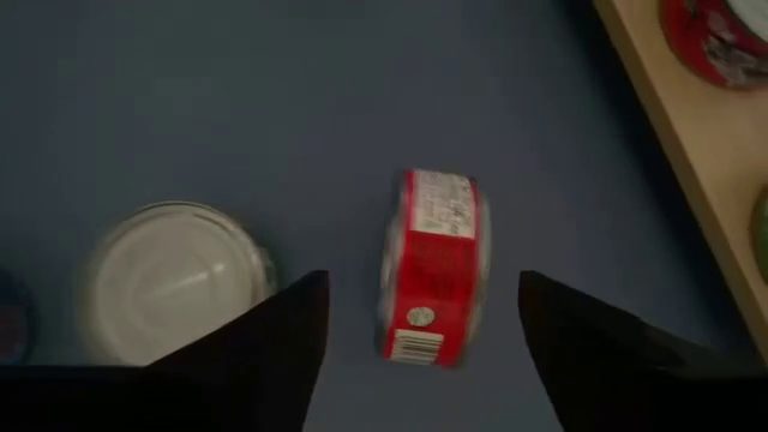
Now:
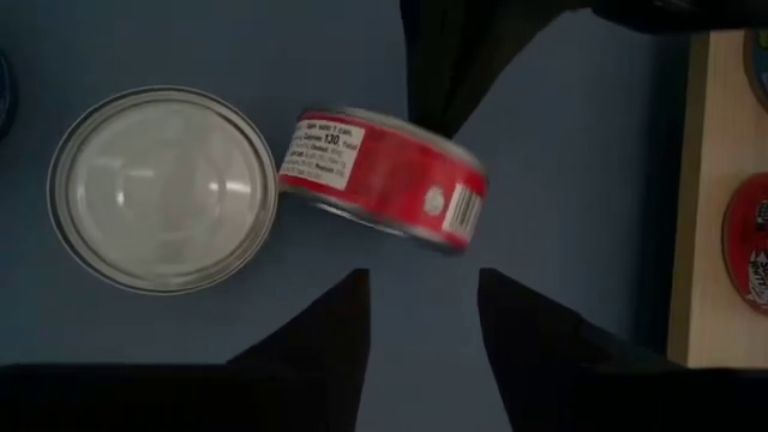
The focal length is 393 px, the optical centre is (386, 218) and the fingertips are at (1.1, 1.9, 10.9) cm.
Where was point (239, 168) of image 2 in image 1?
[218, 250]
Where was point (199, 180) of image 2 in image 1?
[191, 276]
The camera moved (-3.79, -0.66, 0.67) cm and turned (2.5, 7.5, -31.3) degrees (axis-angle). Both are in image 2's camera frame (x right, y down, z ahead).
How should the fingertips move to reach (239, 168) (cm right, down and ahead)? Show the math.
In image 1: (218, 250)
Lens distortion: small
With the camera's turn undone = (218, 250) rotated by (-2.5, -7.5, 31.3) degrees = (160, 157)
Parallax in x = 160 - 239 = -79 px
Pixels from centre = 160 - 386 = -226 px
Depth = (focal length * move right - pixels from centre * move ahead) / parallax = (393 * (-3.79) - (-226) * 0.67) / (-79) = (-1489.47 - (-151.42)) / (-79) = -1338.05 / (-79) = 16.9 cm
Right of the camera = (x - centre x) * depth / focal length = (239 - 386) * 16.9 / 393 = -6.3 cm
Down from the camera = (y - centre y) * depth / focal length = (168 - 218) * 16.9 / 393 = -2.2 cm
Offset = (right, down, depth) - fingertips = (-6.3, -2.2, 16.9) - (1.1, 1.9, 10.9) = (-7.4, -4.1, 6.0) cm
Would the fingertips close on that exact spot? no
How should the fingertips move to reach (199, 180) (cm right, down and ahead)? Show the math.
In image 1: (191, 276)
Lens distortion: small
With the camera's turn undone = (191, 276) rotated by (-2.5, -7.5, 31.3) degrees = (117, 164)
Parallax in x = 117 - 199 = -82 px
Pixels from centre = 117 - 386 = -269 px
Depth = (focal length * move right - pixels from centre * move ahead) / parallax = (393 * (-3.79) - (-269) * 0.67) / (-82) = (-1489.47 - (-180.23)) / (-82) = -1309.24 / (-82) = 16.0 cm
Right of the camera = (x - centre x) * depth / focal length = (199 - 386) * 16.0 / 393 = -7.6 cm
Down from the camera = (y - centre y) * depth / focal length = (180 - 218) * 16.0 / 393 = -1.5 cm
Offset = (right, down, depth) - fingertips = (-7.6, -1.5, 16.0) - (1.1, 1.9, 10.9) = (-8.7, -3.4, 5.1) cm
Would the fingertips close on that exact spot? no
